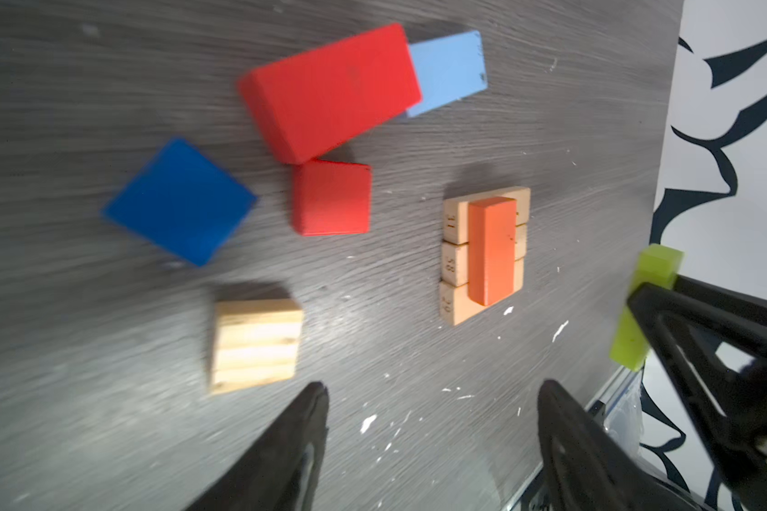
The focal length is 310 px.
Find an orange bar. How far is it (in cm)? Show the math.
Location: (489, 213)
Edge pixels: (489, 305), (492, 198)
Size in pixels = sqrt((492 - 489)**2 + (305 - 198)**2) = 107 px
Real size ~ 6.2 cm
Distance from the camera = focal length * real size / size in pixels = 310 * 6.2 / 107 = 18.0 cm
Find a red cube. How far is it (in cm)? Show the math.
Location: (332, 185)
Edge pixels: (292, 197), (370, 199)
Size in pixels = sqrt((370 - 292)**2 + (199 - 197)**2) = 78 px
Real size ~ 3.2 cm
Distance from the camera = focal length * real size / size in pixels = 310 * 3.2 / 78 = 12.7 cm
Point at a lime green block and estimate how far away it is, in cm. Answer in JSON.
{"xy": [660, 259], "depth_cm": 14.8}
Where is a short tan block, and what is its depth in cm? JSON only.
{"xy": [259, 327], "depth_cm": 11.9}
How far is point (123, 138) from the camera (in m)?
0.10
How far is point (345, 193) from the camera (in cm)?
13.2
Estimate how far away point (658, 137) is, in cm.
44.5
